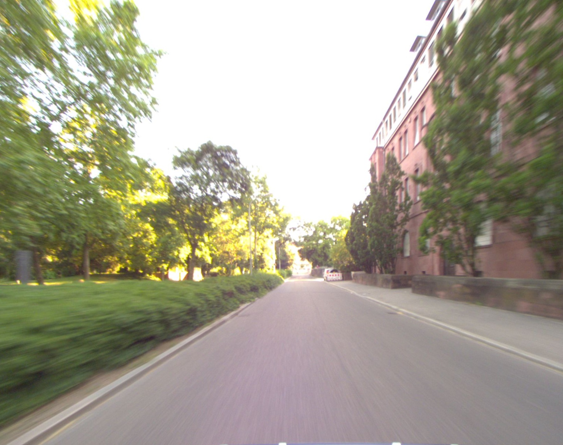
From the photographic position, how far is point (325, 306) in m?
15.7

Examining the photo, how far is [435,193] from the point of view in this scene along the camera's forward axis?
14303 mm

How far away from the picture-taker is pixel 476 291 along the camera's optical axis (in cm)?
1222

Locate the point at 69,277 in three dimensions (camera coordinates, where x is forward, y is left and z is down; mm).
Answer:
(54126, 34384, 9044)

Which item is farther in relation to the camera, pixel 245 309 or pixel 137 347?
pixel 245 309

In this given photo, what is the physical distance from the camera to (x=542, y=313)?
28.9ft

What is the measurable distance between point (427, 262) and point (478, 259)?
9617mm

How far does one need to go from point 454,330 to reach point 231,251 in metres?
45.8

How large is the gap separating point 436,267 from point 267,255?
4710 cm

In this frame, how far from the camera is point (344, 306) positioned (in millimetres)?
15417

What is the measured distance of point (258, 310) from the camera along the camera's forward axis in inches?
585

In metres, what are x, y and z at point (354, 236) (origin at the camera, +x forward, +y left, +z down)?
(36.88, -8.00, 1.71)

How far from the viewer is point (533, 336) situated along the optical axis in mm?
7336

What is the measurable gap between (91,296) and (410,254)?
26362mm

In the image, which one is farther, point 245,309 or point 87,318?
point 245,309

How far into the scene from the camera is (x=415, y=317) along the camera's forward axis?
11129 mm

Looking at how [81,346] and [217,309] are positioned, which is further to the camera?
[217,309]

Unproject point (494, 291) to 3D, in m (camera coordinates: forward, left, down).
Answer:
(11.14, -7.20, 2.37)

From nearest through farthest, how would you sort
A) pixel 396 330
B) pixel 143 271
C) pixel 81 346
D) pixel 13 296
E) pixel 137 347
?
1. pixel 81 346
2. pixel 137 347
3. pixel 13 296
4. pixel 396 330
5. pixel 143 271

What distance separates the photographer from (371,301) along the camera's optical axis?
707 inches

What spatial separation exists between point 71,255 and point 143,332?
192 feet

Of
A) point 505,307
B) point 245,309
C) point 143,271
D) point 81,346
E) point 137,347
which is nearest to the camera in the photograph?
point 81,346

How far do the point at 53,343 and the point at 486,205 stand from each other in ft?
39.8
